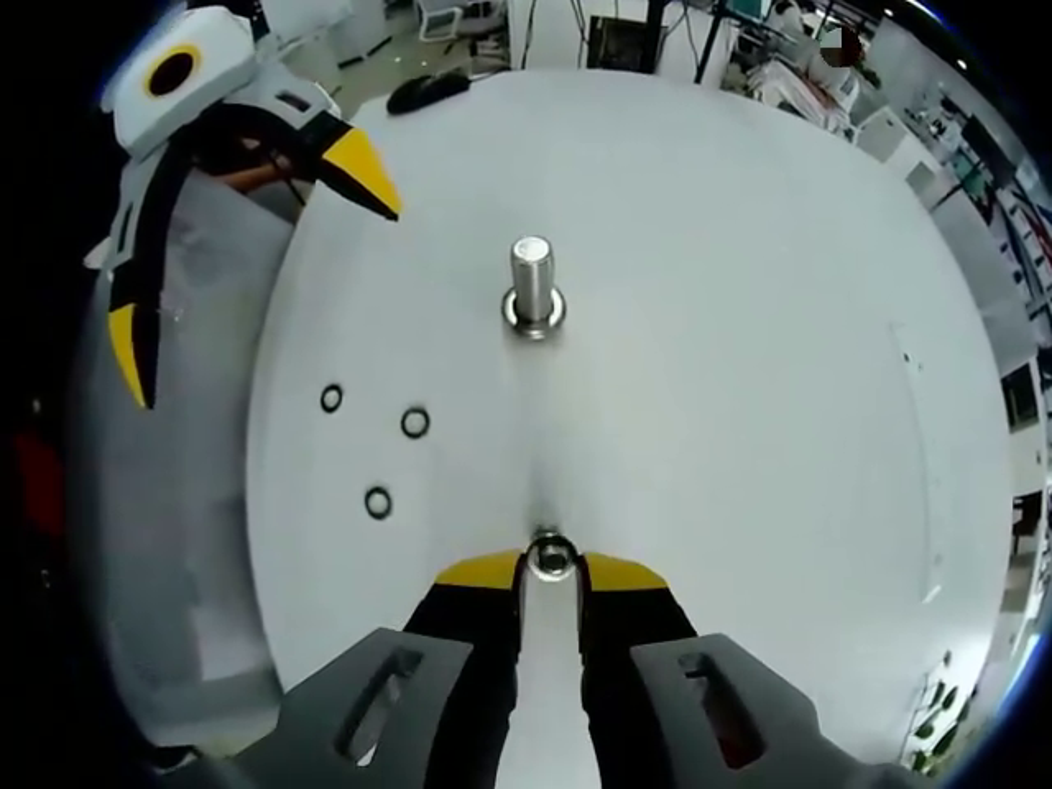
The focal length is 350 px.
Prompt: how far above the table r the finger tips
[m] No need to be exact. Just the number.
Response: 0.05

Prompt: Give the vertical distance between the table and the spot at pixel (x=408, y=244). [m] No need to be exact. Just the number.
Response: 0.00

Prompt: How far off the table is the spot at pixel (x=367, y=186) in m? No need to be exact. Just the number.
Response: 0.10

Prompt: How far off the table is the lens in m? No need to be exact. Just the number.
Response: 0.18

